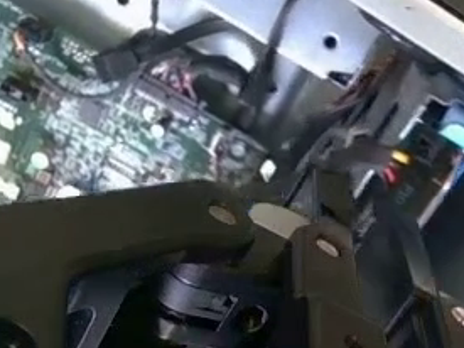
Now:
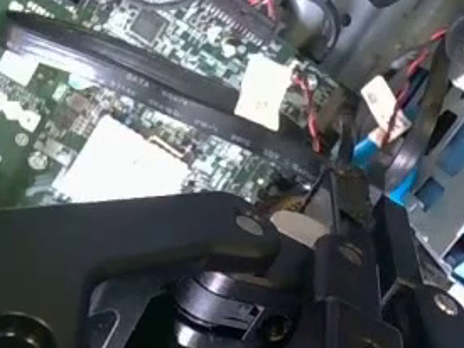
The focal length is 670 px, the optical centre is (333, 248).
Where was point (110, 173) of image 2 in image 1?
hidden
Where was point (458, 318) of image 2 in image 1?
on the gripper
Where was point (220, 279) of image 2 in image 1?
moved
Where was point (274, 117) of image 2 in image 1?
hidden
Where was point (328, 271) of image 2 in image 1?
on the gripper
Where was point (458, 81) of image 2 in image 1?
hidden
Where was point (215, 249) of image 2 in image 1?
on the gripper
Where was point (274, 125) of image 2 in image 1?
hidden
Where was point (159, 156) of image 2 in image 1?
hidden
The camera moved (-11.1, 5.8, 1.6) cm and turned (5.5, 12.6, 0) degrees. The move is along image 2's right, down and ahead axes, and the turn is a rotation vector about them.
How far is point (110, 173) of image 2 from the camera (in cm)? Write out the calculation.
In image 1: hidden, so can't triangulate
Estimated depth ≈ 30.0 cm
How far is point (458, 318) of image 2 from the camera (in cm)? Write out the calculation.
In image 1: it moves with the camera, so can't triangulate
Estimated depth ≈ 12.1 cm
